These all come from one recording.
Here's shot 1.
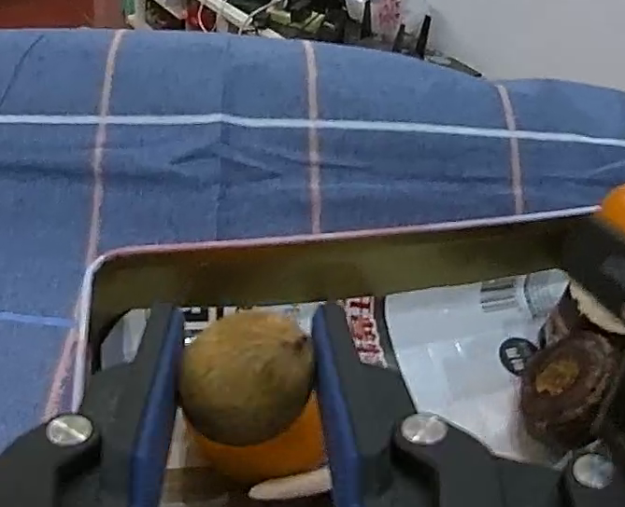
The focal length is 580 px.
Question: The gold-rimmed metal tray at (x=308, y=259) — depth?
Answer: That's 0.185 m.

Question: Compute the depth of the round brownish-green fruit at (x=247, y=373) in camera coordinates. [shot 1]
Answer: Maybe 0.102 m.

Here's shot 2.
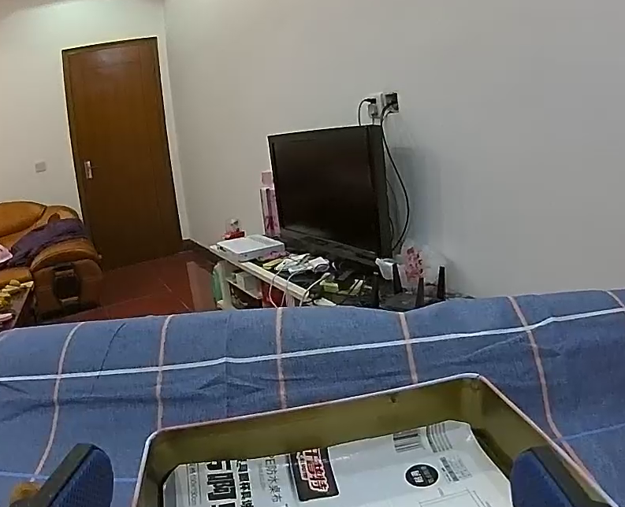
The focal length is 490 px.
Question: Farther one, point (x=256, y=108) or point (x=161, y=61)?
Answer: It's point (x=161, y=61).

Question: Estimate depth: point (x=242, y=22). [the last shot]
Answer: Somewhere near 2.597 m.

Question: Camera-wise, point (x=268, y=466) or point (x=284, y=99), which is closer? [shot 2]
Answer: It looks like point (x=268, y=466) is nearer.

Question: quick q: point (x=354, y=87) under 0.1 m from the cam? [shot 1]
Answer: No

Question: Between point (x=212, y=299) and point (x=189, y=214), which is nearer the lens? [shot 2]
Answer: Looks like point (x=212, y=299).

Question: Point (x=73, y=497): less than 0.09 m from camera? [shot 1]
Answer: Yes

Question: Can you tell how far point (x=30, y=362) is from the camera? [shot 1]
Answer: Looks like 0.179 m.

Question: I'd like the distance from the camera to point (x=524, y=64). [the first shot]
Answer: That's 1.188 m.

